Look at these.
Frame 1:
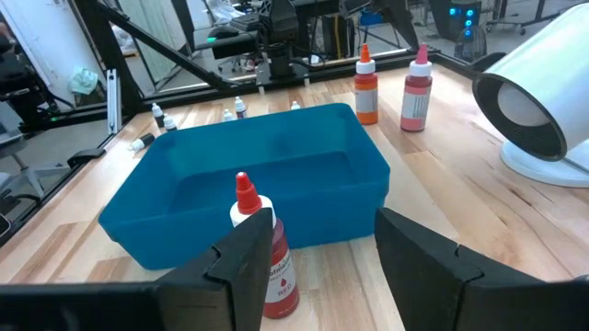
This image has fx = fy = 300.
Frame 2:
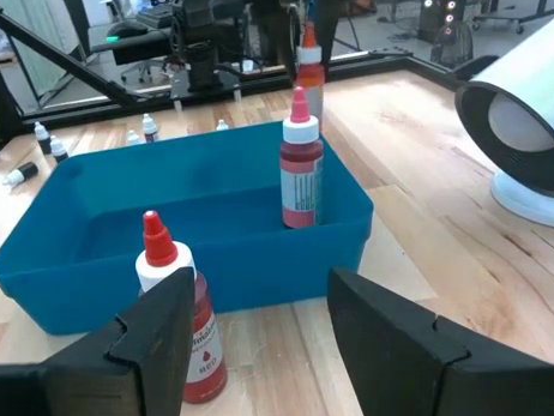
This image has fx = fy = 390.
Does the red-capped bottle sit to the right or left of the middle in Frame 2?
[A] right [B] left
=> B
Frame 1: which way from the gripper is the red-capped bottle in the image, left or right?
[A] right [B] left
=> A
